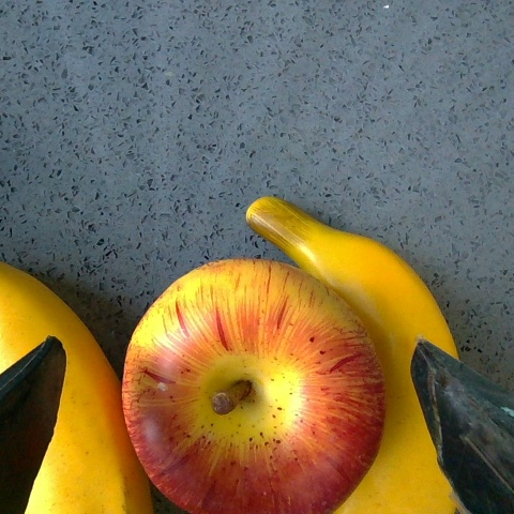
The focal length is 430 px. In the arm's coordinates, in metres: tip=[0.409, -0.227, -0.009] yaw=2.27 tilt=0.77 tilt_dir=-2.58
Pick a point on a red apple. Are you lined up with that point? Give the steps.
Red apple: at (255, 387)
Where the gripper would land if it went straight down: (231, 352)
Offset right in the picture ≈ 0.008 m
Offset up in the picture ≈ -0.008 m
Picture right, in the arm's axes = (cos(yaw), sin(yaw)) = (cos(2.27), sin(2.27)) = (-0.644, 0.765)
Picture up, in the arm's axes = (-sin(yaw), cos(yaw)) = (-0.765, -0.644)
Move = offset right · picture right + offset up · picture up = 0.008 · (-0.644, 0.765) + (-0.008) · (-0.765, -0.644) = (0.001, 0.011) m
Goal = tip + move = (0.409, -0.227) + (0.001, 0.011) = (0.410, -0.216) m
Distance to move = √(0.001² + 0.011²) = 0.011 m
Lined up (within 0.02 m)? 0.011 < 0.02, so yes
